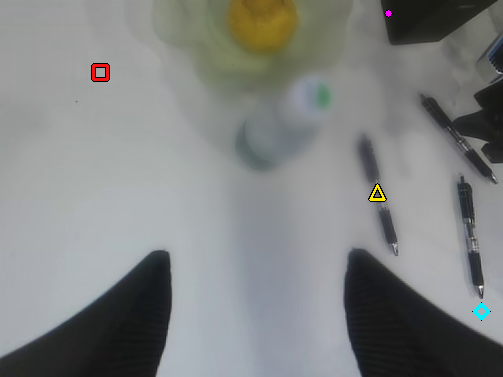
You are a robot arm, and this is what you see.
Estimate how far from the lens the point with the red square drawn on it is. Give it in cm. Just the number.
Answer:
41.3
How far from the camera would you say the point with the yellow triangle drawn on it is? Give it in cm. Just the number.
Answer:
45.6
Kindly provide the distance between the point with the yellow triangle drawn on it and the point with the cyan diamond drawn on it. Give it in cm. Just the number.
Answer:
19.2
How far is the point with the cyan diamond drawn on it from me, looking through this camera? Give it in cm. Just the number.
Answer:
46.8
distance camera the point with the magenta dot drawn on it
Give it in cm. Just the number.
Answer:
48.6
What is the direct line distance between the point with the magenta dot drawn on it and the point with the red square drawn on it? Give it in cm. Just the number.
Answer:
35.2
